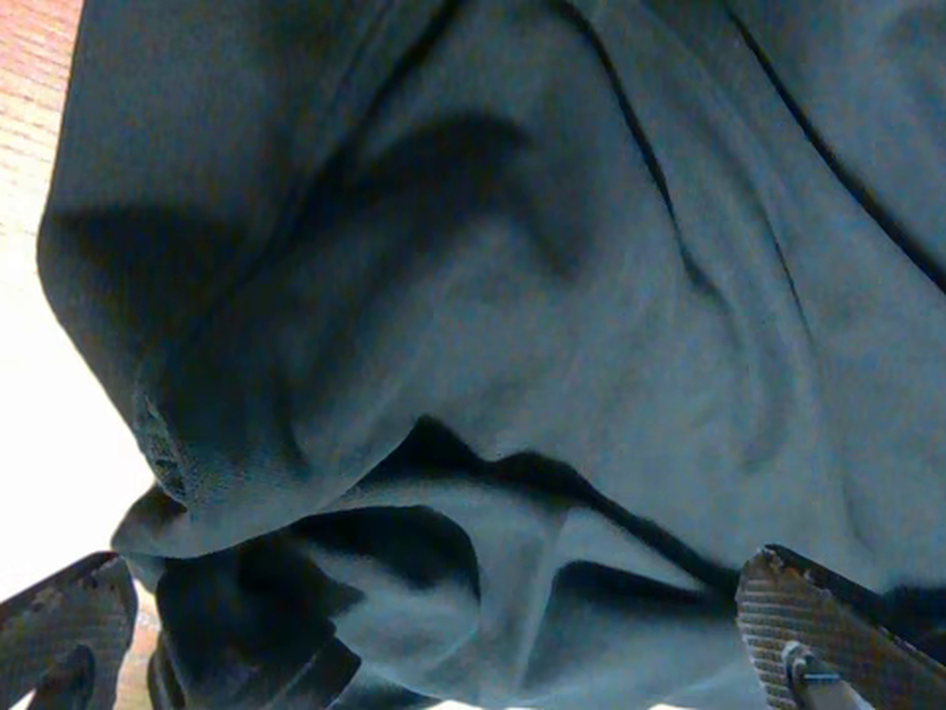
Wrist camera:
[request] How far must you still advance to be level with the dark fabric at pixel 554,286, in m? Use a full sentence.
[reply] The remaining forward travel before the fingers are even with the dark fabric at pixel 554,286 is 0.105 m.
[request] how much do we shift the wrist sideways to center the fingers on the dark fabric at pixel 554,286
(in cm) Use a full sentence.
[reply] The side-to-side move that centers the gripper on the dark fabric at pixel 554,286 is 3.4 cm to the right.
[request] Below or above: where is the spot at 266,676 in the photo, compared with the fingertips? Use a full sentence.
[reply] The spot at 266,676 appears below the fingertips in the photo.
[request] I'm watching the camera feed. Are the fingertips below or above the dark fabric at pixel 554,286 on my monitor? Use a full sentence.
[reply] The fingertips appear below the dark fabric at pixel 554,286 in the photo.
